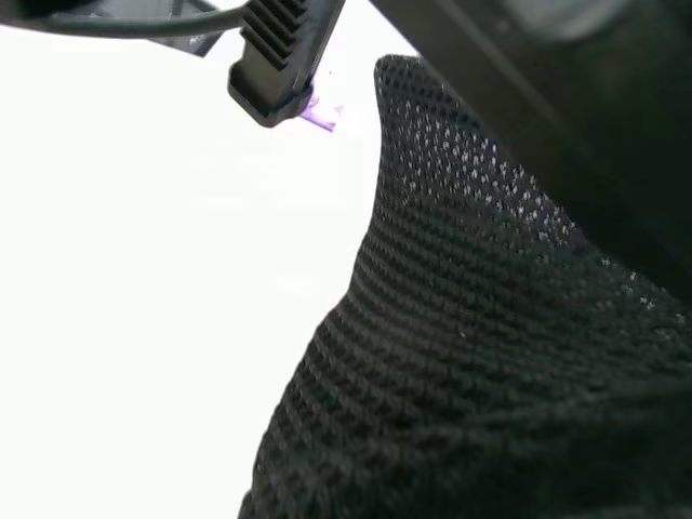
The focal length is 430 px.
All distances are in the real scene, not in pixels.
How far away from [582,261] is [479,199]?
0.90 inches

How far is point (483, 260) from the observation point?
8.8 centimetres

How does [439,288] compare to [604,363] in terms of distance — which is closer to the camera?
[604,363]

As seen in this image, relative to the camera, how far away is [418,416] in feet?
0.247

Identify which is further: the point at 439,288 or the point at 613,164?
the point at 439,288

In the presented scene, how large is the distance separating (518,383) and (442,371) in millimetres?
14

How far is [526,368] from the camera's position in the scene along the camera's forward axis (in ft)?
0.239

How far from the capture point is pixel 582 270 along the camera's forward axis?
8.0 centimetres

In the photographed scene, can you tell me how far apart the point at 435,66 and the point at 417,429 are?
0.059 meters

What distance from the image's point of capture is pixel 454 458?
0.217 feet

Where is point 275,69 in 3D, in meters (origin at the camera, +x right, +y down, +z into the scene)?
(-0.017, -0.050, 0.111)

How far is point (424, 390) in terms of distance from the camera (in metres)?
0.078

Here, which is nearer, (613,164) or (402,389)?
(613,164)

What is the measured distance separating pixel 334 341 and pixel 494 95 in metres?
0.060

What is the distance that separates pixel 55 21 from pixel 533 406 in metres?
0.147

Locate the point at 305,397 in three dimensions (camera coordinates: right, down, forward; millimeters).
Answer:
(-8, 29, 92)

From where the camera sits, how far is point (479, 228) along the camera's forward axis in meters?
0.089

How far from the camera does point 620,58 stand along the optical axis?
0.051m

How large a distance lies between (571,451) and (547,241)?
0.133 feet

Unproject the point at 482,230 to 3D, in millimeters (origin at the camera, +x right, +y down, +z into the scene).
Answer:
(29, -7, 89)

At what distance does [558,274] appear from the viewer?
0.081 meters
